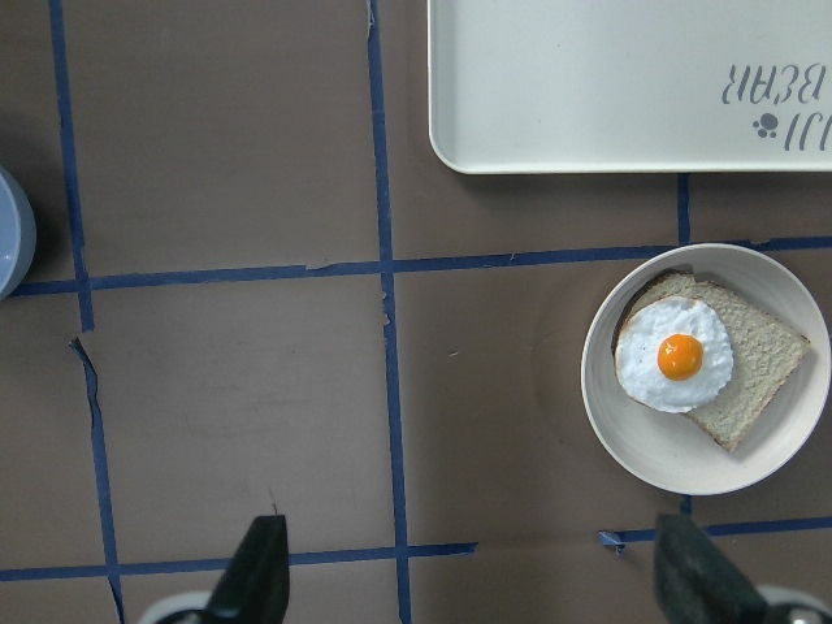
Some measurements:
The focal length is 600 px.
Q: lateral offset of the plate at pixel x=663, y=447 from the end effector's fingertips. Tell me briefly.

7.3 inches to the right.

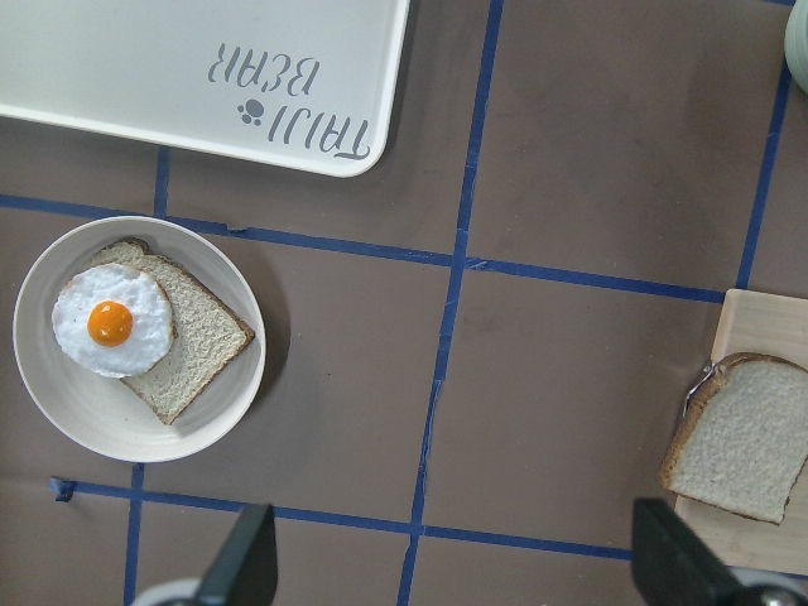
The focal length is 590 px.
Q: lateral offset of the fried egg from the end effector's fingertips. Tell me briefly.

9.4 inches to the left.

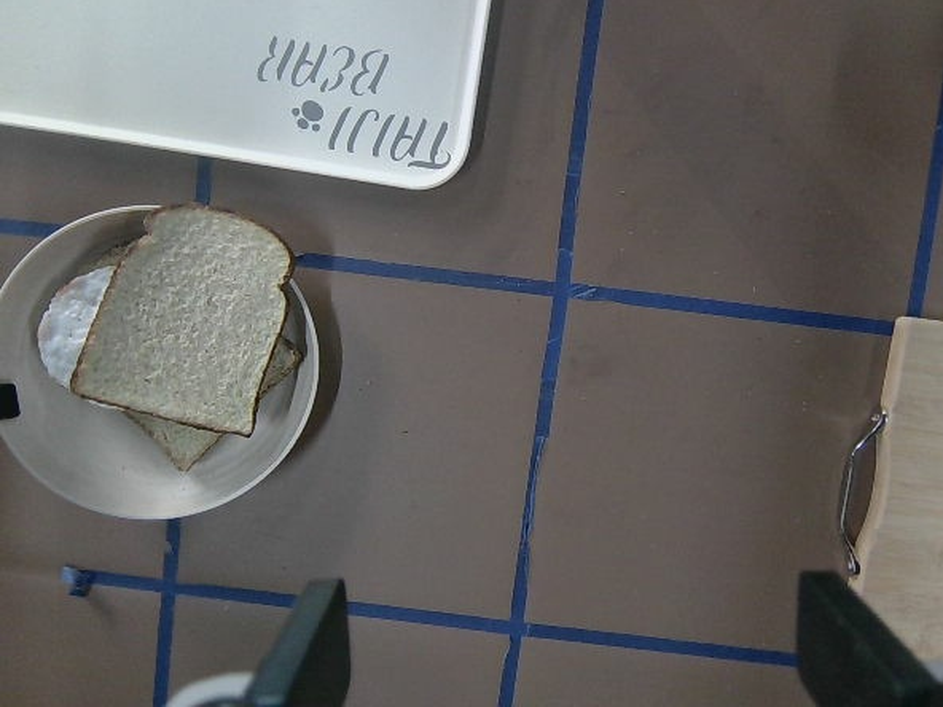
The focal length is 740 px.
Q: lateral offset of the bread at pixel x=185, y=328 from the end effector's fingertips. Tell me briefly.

8.5 inches to the left.

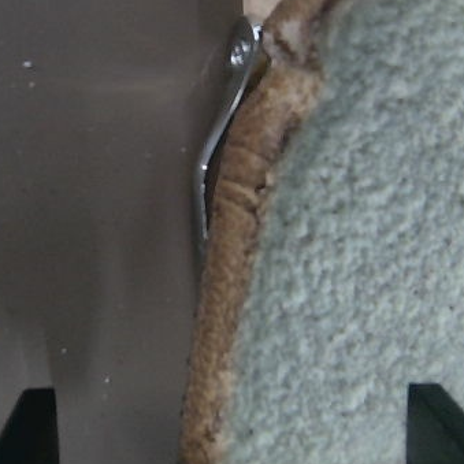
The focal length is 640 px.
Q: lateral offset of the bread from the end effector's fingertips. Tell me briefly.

1.6 inches to the right.

